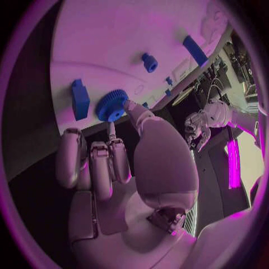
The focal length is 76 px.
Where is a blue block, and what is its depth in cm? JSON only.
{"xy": [80, 99], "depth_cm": 5.1}
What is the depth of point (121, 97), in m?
0.112
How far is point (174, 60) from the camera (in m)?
0.113
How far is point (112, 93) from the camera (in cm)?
10.5
